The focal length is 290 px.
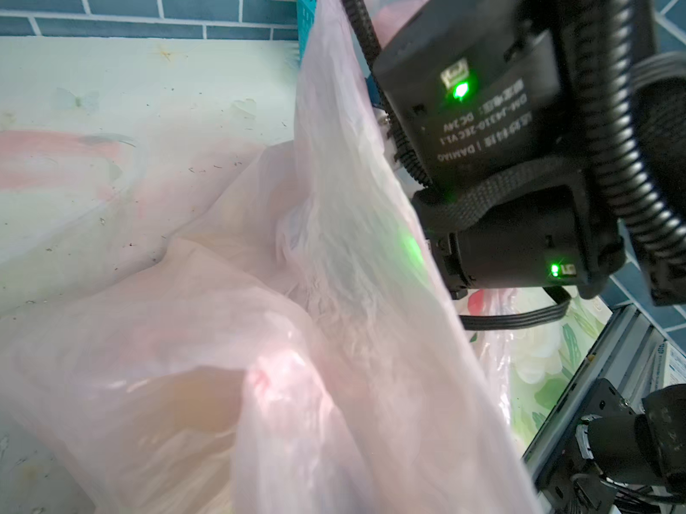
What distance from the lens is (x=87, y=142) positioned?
324 mm

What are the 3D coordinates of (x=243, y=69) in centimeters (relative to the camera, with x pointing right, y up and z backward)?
(-15.6, 27.4, -47.5)

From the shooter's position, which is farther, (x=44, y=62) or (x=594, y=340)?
(x=594, y=340)

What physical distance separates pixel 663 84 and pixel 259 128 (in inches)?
16.59

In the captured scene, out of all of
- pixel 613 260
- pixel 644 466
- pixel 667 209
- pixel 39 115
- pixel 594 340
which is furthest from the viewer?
pixel 594 340

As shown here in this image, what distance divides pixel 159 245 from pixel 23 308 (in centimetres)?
10.8

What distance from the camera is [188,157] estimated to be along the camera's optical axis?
1.173ft

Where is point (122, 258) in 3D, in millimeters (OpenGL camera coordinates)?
(-210, -2, -276)

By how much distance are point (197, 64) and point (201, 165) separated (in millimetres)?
187

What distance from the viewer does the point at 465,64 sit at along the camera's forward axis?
7.9 cm

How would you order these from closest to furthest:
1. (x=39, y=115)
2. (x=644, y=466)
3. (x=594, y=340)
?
1. (x=644, y=466)
2. (x=39, y=115)
3. (x=594, y=340)

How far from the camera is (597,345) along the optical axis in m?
0.43

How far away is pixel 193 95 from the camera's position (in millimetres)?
411

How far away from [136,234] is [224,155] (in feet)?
0.47

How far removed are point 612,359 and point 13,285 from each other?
2.336ft

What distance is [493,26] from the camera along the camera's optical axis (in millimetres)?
74

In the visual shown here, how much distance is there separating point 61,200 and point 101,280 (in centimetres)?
9.3

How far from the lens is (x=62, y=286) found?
248mm

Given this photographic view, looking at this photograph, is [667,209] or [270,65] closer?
[667,209]

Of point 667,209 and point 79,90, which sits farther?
point 79,90

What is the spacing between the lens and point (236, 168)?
374mm

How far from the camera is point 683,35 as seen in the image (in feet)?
1.36

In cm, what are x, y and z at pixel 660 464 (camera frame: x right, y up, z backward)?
(29.5, -17.9, -25.4)
